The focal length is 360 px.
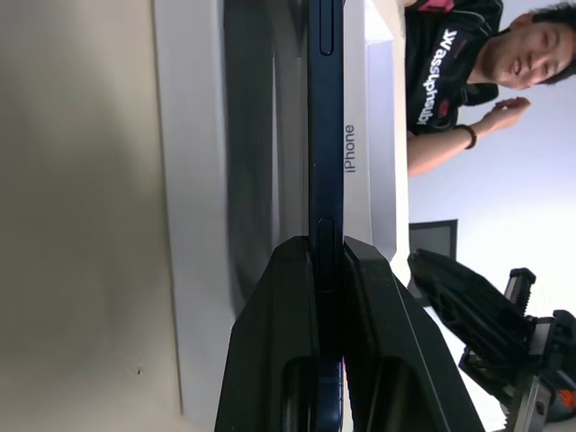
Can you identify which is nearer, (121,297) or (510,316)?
(121,297)

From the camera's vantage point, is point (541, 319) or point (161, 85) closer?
point (161, 85)

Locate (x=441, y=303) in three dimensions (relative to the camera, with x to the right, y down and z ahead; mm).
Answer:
(81, 46, 184)

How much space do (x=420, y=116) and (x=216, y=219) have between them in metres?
0.954

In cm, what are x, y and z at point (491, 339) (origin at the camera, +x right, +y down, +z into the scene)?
(10.5, 6.3, 17.9)

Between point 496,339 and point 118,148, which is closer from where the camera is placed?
point 118,148

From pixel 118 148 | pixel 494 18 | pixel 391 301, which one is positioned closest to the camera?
pixel 391 301

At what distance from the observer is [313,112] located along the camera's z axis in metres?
0.081

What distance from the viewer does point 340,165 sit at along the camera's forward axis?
0.082m

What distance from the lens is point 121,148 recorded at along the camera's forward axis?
0.088 meters

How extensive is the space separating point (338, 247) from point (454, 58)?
1.030 m

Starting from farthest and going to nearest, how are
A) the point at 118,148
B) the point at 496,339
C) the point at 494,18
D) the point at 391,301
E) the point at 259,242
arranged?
the point at 494,18
the point at 496,339
the point at 259,242
the point at 118,148
the point at 391,301

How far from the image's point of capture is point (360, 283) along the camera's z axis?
7.0 cm

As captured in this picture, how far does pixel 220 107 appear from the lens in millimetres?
99

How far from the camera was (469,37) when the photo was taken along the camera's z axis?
908mm

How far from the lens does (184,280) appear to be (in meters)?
0.105

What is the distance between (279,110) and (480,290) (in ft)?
0.475

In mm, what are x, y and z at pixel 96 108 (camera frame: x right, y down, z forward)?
(-45, -26, 82)

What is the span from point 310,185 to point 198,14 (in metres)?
0.058

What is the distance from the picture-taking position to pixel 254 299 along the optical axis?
7.2 centimetres

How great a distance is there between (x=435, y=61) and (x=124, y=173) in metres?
1.010

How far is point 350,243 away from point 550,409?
0.519ft

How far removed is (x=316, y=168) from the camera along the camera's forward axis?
3.21 inches
